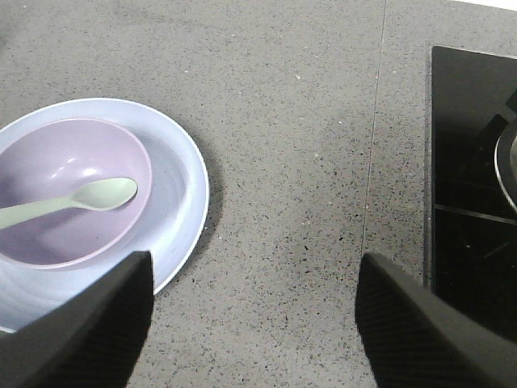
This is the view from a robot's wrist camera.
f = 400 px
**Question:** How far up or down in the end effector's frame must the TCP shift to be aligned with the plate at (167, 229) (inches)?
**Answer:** The up/down move of the end effector in its own frame that lines it up with the plate at (167, 229) is 3.6in down.

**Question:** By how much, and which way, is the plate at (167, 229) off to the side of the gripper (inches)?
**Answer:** That's 3.0in to the left.

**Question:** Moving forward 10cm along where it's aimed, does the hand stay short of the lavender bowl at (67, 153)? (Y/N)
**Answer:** Y

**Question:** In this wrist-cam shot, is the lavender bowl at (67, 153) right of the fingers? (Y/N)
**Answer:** N

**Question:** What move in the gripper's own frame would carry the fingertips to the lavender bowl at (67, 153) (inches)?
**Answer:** Shift 6.8in to the left, 1.5in down and 9.8in forward.

